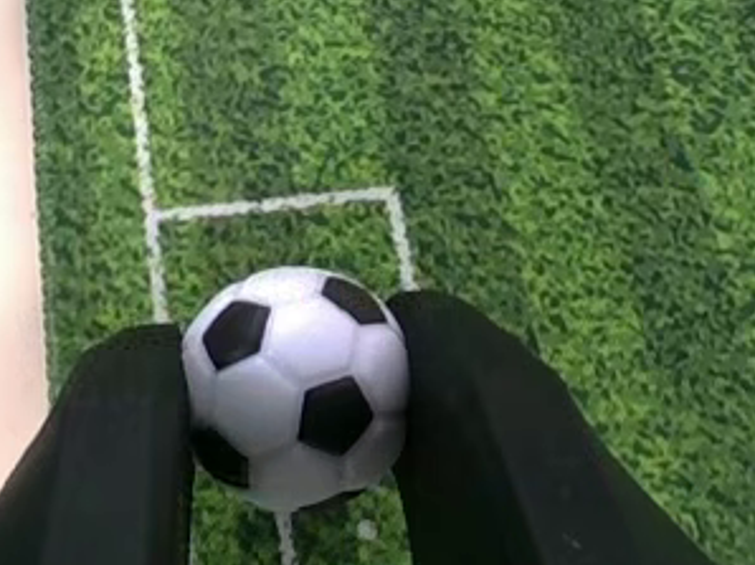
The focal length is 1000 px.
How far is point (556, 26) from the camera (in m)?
0.14
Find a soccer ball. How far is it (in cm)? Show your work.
Location: (297, 383)
Endpoints: (283, 266), (314, 505)
Span in pixels = √((314 − 283)² + (505 − 266)²) = 241 px
True span ≈ 2.2 cm
Depth = focal length × true span ÷ span in pixels = 1000 × 2.2 ÷ 241 = 9.1 cm
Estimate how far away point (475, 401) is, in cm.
7.6
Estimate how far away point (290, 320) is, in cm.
8.8
